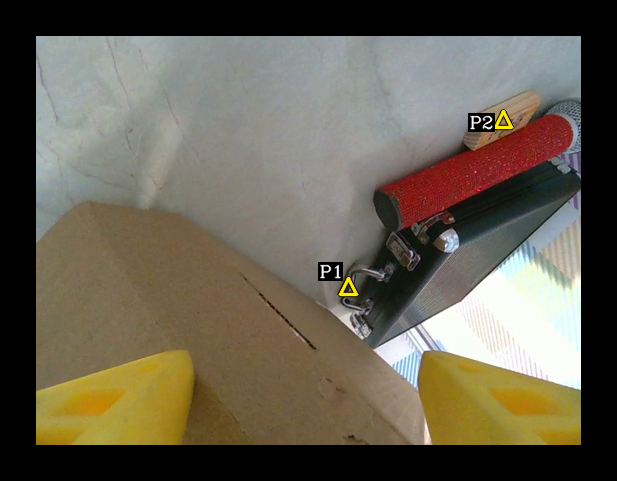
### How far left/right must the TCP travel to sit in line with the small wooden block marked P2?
Right 16.1 centimetres.

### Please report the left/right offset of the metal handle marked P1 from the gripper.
Right 5.5 centimetres.

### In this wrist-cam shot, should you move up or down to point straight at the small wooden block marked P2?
Up.

